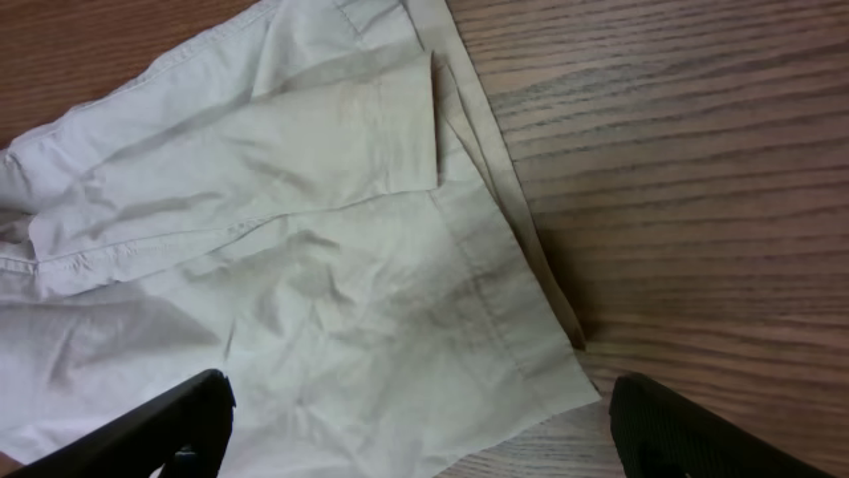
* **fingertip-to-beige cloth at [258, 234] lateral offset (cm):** left by 10.2
